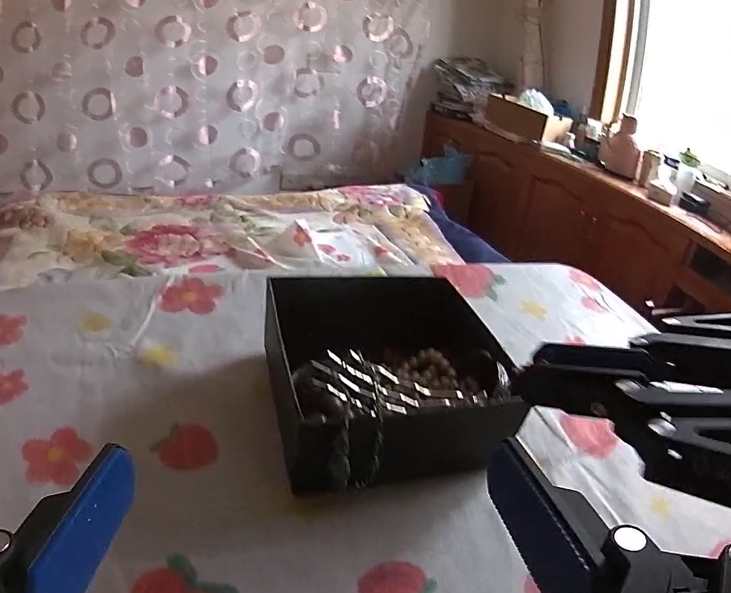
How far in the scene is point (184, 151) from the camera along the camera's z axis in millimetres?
1867

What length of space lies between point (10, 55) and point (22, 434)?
6.517 ft

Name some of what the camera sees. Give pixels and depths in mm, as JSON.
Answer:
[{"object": "flowered bedspread", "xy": [239, 557], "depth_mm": 179}]

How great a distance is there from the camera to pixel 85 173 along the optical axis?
169.6cm

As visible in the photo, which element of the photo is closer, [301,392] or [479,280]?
[301,392]

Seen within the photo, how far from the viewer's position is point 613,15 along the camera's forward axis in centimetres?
153.0

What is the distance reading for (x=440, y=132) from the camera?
7.155ft

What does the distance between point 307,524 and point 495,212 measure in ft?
6.163

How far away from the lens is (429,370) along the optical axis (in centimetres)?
28.4

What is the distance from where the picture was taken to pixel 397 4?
1874mm

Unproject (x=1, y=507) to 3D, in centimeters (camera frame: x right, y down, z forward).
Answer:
(-18.4, 10.8, 16.0)

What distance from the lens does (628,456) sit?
269 millimetres

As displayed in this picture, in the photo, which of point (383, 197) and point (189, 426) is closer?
point (189, 426)

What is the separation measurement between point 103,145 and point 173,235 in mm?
1013

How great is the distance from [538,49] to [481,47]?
374mm

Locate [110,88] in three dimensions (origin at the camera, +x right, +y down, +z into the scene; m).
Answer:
(-1.047, -0.904, 1.571)

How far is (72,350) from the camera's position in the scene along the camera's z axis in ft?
0.908

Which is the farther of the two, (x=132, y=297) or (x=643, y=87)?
(x=643, y=87)
